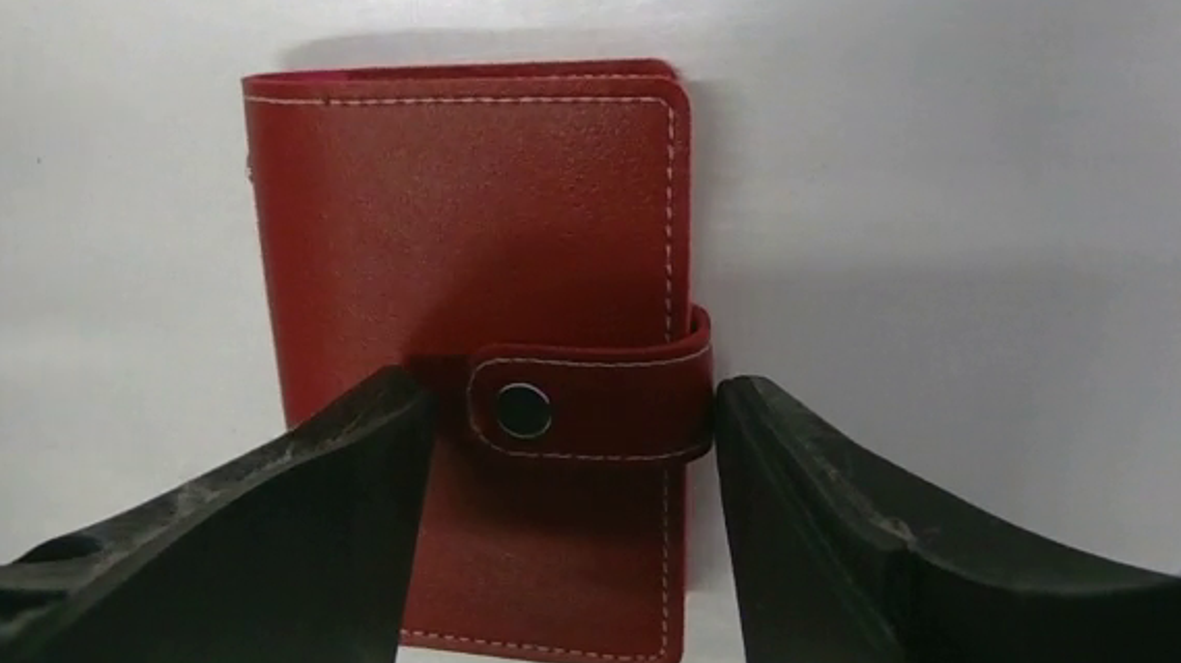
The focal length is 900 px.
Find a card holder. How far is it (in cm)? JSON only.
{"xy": [469, 226], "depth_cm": 13.8}
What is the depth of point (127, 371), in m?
0.190
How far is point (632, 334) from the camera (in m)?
0.139
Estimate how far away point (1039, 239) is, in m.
0.144
